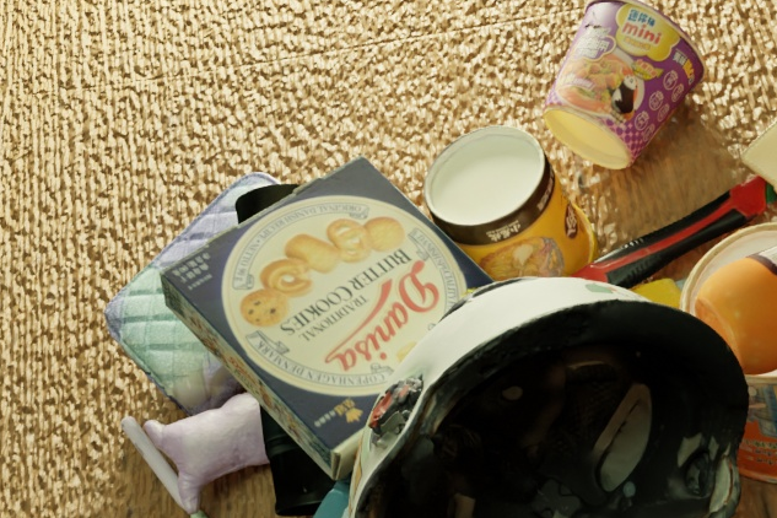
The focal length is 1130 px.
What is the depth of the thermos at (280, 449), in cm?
85.0
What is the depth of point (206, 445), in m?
0.856
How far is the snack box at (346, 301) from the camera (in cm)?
77.9
